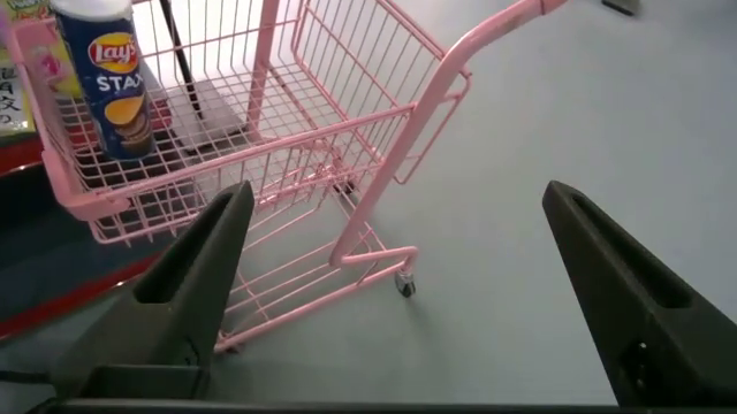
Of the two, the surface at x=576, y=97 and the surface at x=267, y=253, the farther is the surface at x=576, y=97.
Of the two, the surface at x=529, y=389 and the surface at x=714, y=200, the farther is the surface at x=714, y=200.
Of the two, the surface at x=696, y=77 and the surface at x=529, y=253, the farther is the surface at x=696, y=77.
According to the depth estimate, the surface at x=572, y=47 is one hundred ninety-six centimetres from the camera.
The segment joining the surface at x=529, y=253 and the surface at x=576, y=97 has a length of ninety-three centimetres.
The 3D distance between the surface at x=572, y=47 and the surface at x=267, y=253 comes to one hundred eighty-eight centimetres.
